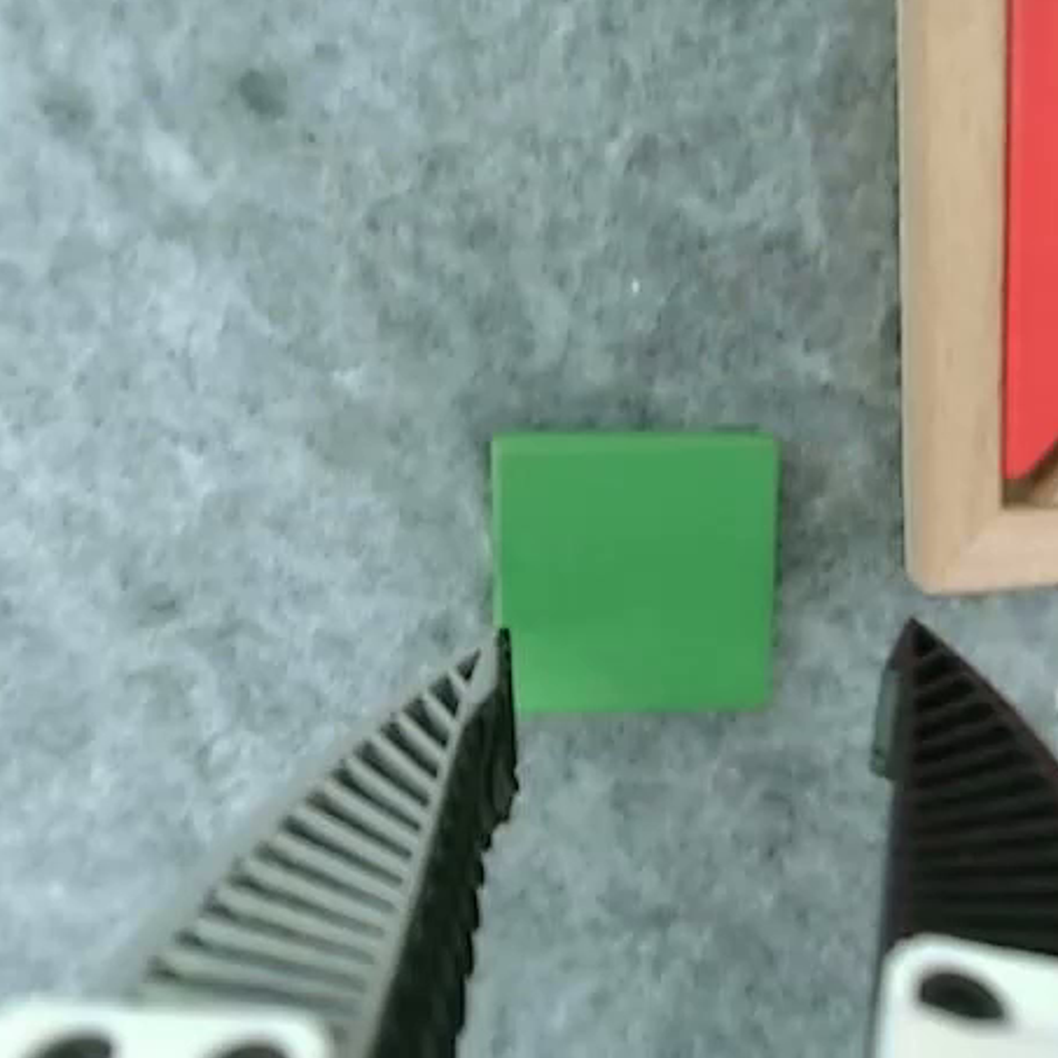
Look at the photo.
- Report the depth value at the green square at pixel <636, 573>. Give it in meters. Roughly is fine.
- Seen from the camera, the green square at pixel <636, 573> lies at a depth of 0.13 m.
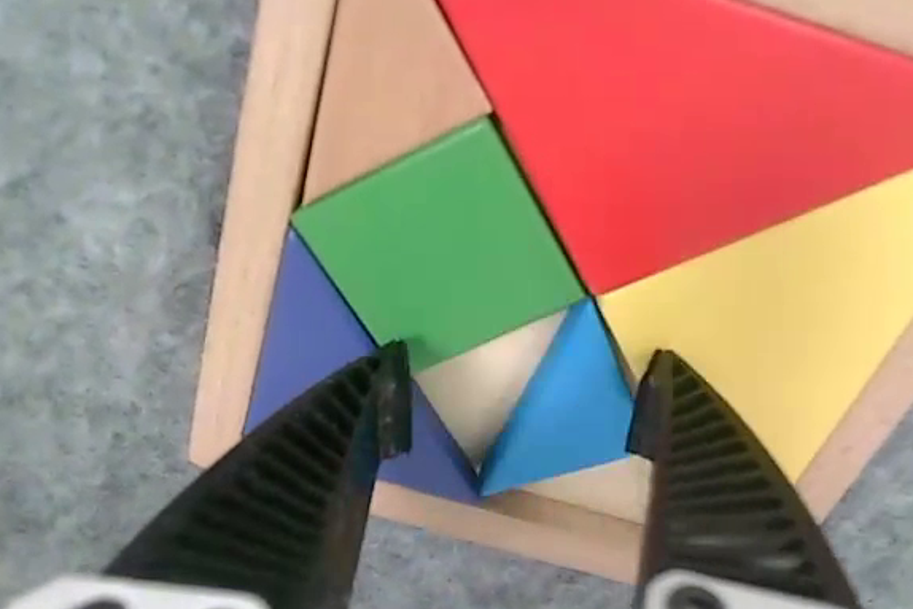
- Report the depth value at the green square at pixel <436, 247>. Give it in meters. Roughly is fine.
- Seen from the camera, the green square at pixel <436, 247> lies at a depth of 0.12 m.
